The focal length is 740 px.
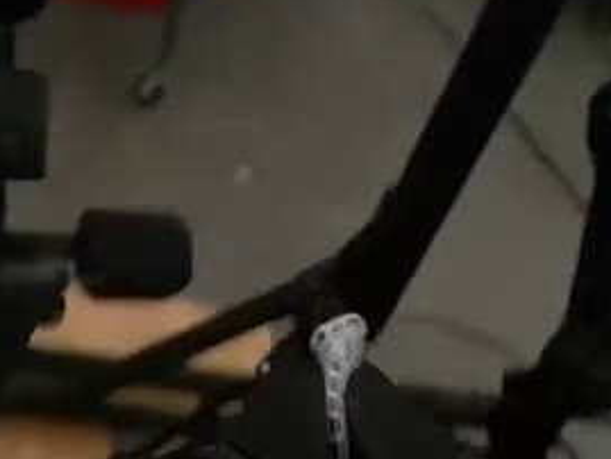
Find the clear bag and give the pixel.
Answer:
(337,353)

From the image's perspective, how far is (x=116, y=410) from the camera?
0.651m

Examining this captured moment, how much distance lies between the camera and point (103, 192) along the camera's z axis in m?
2.116

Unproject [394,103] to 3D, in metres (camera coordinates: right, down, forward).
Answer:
(0.389, -0.559, 3.338)

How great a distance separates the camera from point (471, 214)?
2.522m

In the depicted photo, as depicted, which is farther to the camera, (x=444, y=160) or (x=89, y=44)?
(x=89, y=44)

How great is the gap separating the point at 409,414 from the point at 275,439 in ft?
0.056

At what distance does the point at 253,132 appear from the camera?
2700mm

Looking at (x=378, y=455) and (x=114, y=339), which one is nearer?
(x=378, y=455)

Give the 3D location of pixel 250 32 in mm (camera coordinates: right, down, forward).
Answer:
(-259, -913, 3456)

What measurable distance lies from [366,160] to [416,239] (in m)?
2.286

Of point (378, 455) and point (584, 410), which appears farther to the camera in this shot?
point (584, 410)

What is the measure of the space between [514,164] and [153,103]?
1.437m

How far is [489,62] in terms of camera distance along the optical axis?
1.596 feet

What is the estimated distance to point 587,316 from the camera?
69.5 centimetres

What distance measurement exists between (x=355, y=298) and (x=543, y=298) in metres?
1.799

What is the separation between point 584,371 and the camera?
68.6 cm

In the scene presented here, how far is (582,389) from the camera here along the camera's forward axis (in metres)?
0.690
